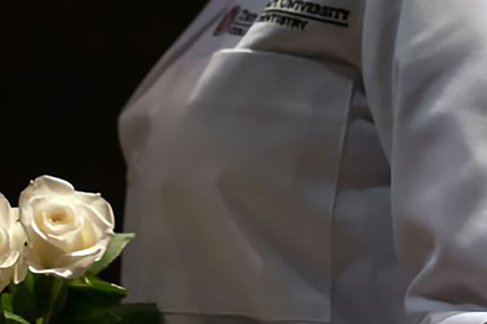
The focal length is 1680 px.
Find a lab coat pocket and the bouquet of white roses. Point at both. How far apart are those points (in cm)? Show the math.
Lab coat pocket: at (255, 187), depth ≈ 101.2 cm
Bouquet of white roses: at (22, 307), depth ≈ 97.1 cm
Gap across the image ≈ 15.5 cm
Depth gap = 101.2 - 97.1 = 4.1 cm
Straight-line distance = sqrt(gap across the image^2 + depth gap^2) = sqrt(15.5^2 + 4.1^2) = 16.0 cm
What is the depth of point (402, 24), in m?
0.916
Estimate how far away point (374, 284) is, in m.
0.996
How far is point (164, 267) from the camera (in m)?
1.089
